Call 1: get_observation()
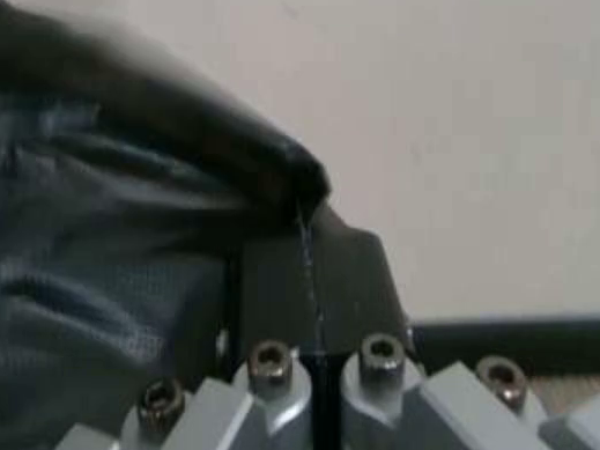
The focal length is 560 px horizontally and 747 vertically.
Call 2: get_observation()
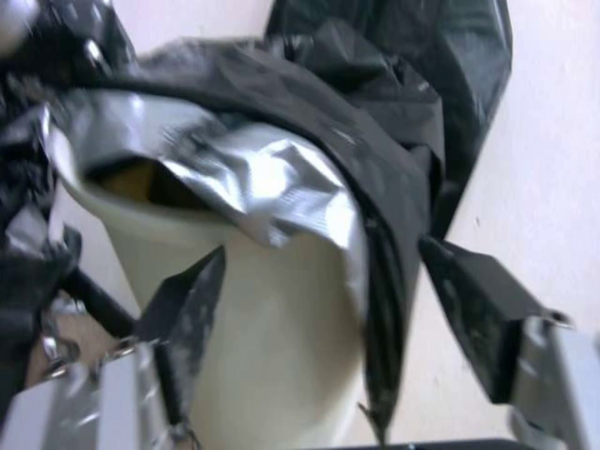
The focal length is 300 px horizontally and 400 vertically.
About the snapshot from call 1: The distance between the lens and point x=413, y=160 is 16.6 inches.
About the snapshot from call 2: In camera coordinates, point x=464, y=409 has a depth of 16.9 inches.
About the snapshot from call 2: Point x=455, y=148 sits 13.6 inches from the camera.
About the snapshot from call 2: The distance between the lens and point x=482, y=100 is 13.2 inches.
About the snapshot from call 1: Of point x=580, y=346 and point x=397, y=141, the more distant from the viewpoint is point x=580, y=346.
